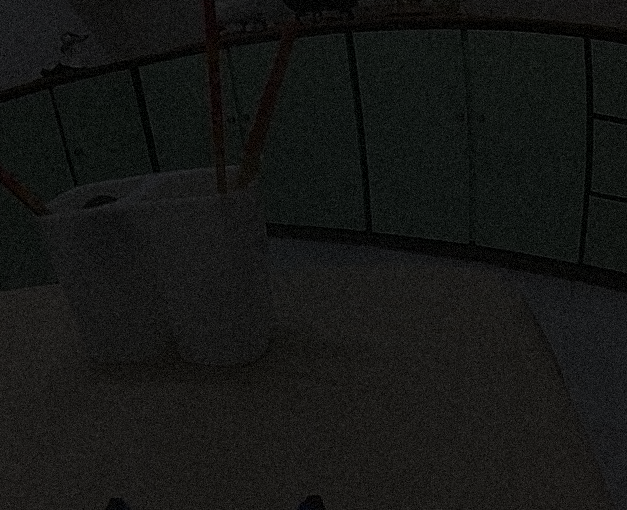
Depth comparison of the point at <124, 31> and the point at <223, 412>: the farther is the point at <124, 31>.
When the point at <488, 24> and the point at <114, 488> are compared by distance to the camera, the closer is the point at <114, 488>.
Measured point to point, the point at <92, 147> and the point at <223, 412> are 1.83 m apart.
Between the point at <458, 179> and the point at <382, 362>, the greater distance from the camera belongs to the point at <458, 179>.
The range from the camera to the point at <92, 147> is 1.87 m.
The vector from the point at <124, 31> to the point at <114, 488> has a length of 2.90 m.
